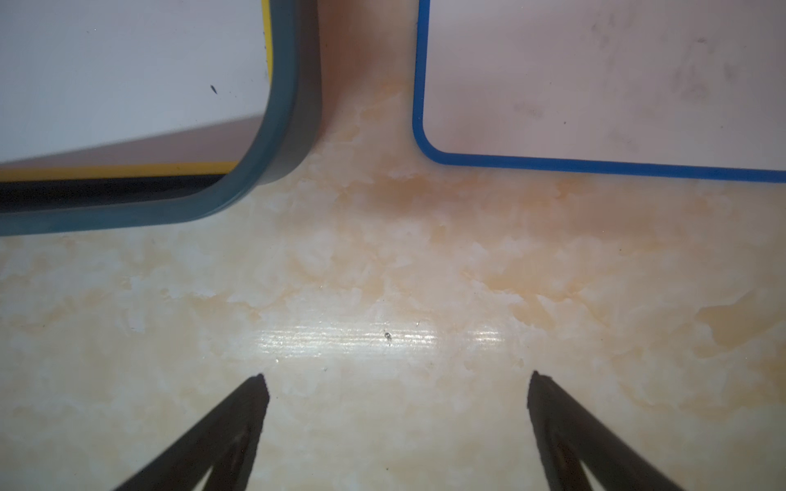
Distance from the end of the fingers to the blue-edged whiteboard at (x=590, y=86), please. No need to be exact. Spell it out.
one hundred sixty-eight millimetres
